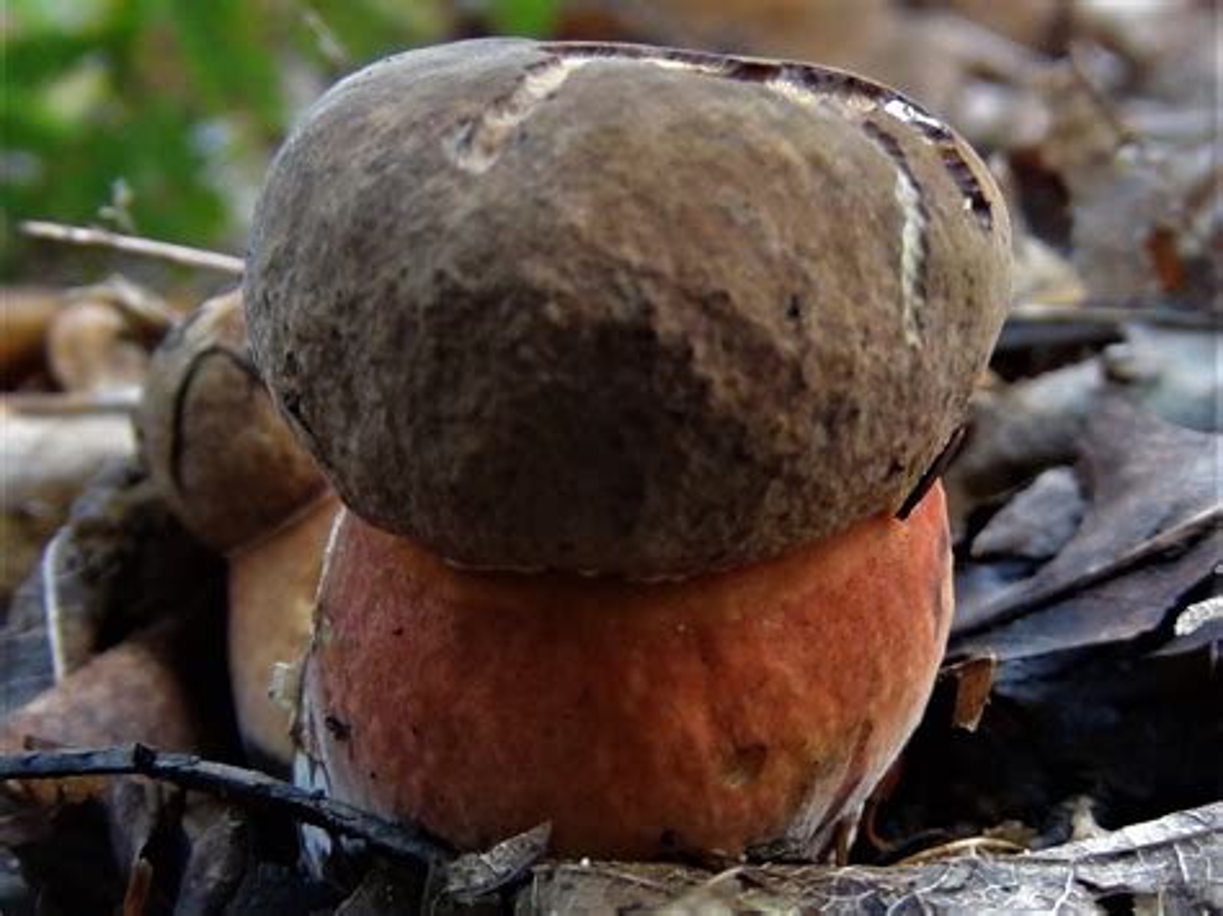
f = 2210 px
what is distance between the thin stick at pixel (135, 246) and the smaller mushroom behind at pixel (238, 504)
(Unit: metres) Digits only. 0.050
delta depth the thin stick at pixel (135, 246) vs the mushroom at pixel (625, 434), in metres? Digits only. 0.103
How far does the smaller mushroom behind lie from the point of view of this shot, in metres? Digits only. 0.275
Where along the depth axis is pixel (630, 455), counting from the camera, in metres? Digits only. 0.202
